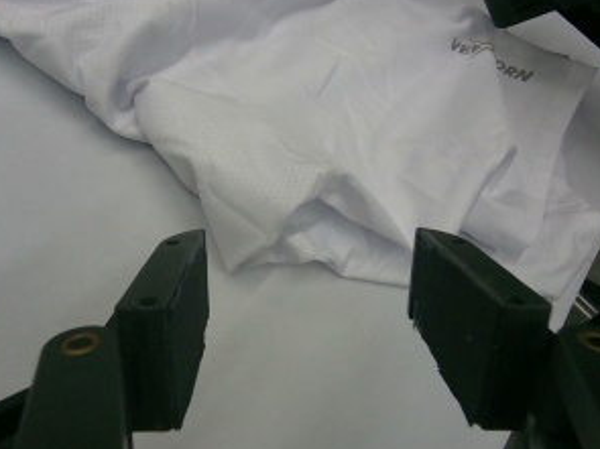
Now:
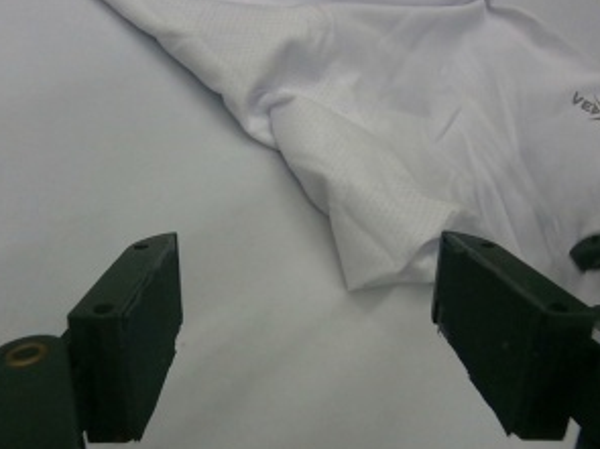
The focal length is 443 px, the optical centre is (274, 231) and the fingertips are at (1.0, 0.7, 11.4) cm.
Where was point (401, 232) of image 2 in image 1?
[268, 204]
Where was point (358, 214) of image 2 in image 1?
[224, 192]
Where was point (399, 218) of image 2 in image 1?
[265, 190]
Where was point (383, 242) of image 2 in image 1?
[252, 217]
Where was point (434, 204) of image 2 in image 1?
[301, 169]
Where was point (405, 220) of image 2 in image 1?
[272, 191]
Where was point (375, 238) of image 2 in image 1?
[243, 214]
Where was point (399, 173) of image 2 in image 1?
[266, 142]
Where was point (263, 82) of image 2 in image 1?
[124, 74]
